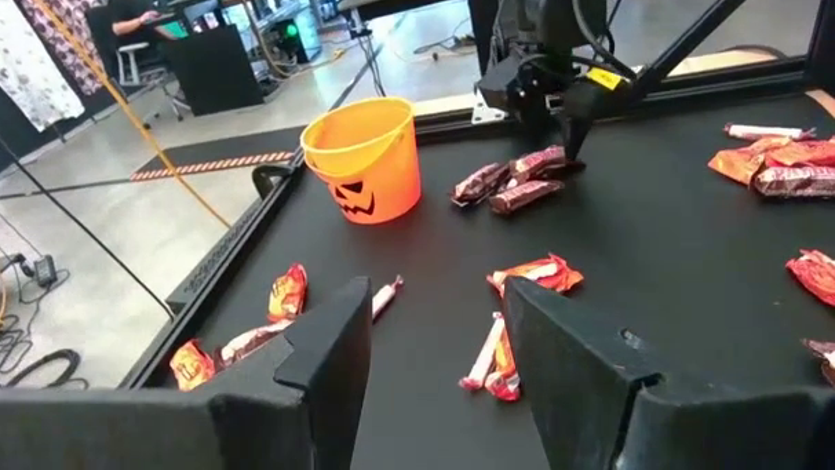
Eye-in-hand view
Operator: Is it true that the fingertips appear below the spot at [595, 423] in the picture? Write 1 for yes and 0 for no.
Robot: 0.
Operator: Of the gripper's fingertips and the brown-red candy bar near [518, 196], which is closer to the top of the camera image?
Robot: The brown-red candy bar near [518, 196] is nearer the top of the camera image than the gripper's fingertips.
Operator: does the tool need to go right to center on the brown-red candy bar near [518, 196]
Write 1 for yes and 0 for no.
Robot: 1
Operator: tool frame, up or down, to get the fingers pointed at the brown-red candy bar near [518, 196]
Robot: It's down.
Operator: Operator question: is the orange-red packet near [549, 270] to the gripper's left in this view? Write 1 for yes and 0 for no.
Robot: 0
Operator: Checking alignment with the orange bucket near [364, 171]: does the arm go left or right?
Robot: The answer is left.
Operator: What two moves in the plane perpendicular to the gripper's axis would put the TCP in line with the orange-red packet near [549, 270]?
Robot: Shift 0.126 m right and 0.121 m down.
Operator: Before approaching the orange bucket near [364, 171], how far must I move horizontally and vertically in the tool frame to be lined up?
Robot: The gripper should go 0.050 m left and 0.062 m down.
